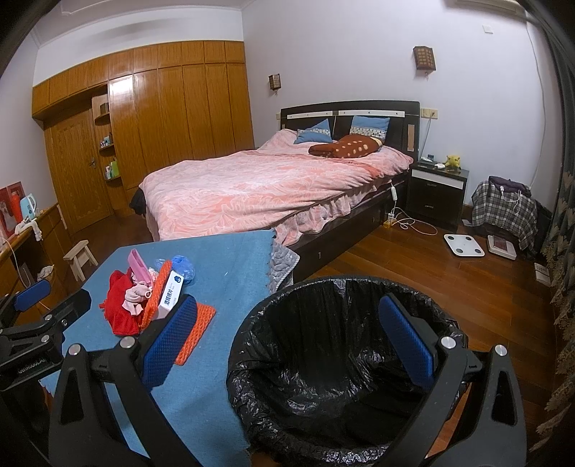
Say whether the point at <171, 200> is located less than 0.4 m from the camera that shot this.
no

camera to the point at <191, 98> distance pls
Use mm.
2625 mm

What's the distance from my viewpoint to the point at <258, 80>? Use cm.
289.4 cm

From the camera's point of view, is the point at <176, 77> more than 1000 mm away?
yes

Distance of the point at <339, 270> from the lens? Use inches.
48.2 in

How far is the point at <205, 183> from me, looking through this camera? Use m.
1.110 m

